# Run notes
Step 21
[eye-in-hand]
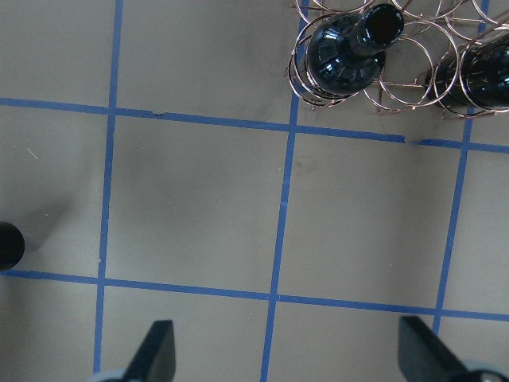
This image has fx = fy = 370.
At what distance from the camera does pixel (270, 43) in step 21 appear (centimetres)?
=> 48.5 centimeters
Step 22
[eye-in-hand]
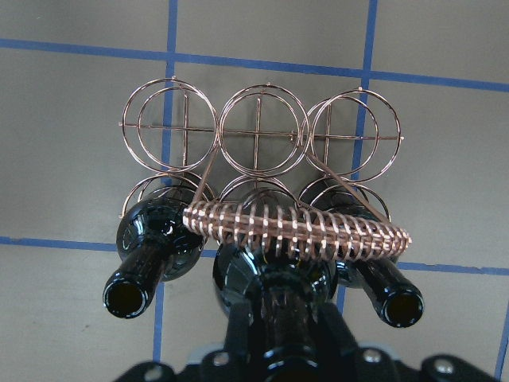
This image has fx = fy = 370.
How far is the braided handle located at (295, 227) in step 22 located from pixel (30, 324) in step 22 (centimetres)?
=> 48.6 centimeters
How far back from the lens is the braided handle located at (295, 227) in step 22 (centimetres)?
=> 14.3 centimeters
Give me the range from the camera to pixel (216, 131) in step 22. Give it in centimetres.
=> 43.2 centimeters
